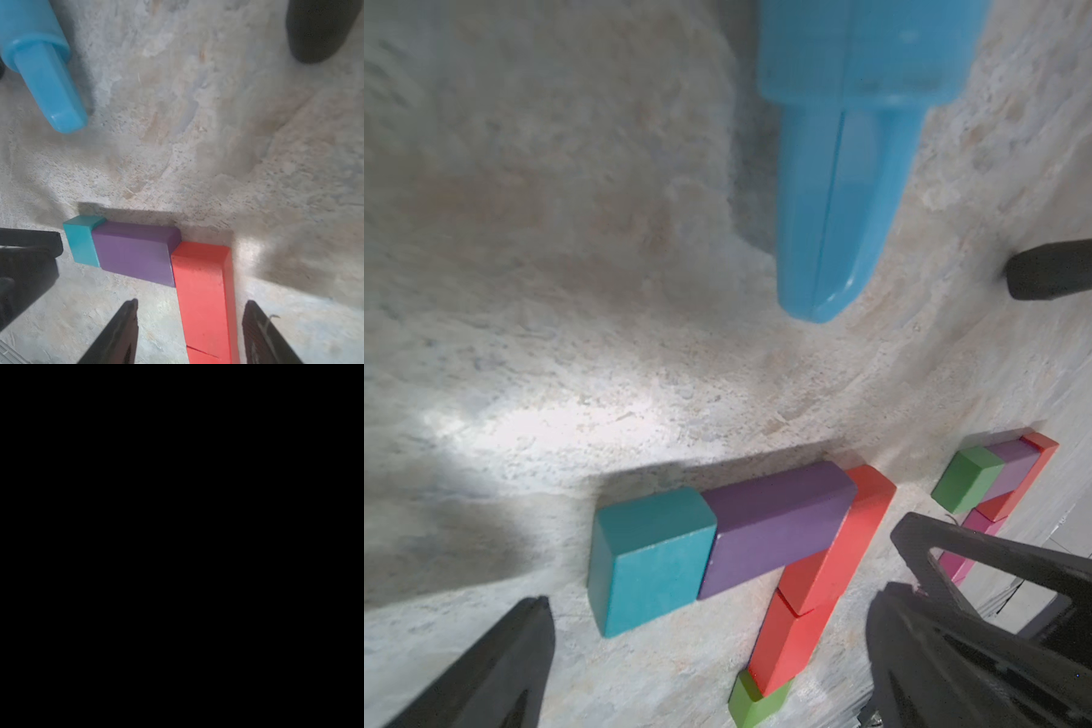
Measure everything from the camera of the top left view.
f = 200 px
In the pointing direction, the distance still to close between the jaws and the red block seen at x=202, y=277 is 1.2 centimetres.
